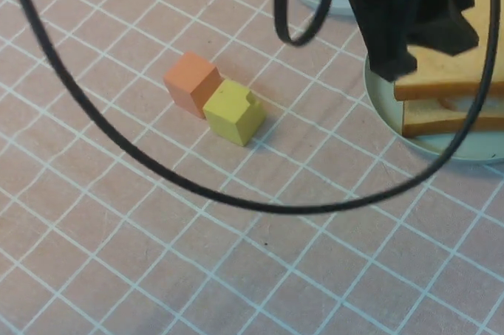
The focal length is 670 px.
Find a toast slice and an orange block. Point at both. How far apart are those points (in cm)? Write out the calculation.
Toast slice: at (445, 78), depth ≈ 53.2 cm
Orange block: at (192, 78), depth ≈ 56.9 cm
Offset across the image ≈ 20.8 cm
Depth offset = 56.9 - 53.2 = 3.7 cm
Total distance = √(offset across the image² + depth offset²) = √(20.8² + 3.7²) = 21.1 cm
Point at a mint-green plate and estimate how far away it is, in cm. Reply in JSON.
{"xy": [488, 148], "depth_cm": 55.3}
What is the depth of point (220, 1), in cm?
66.9
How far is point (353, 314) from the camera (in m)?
0.50
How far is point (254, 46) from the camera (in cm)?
63.7
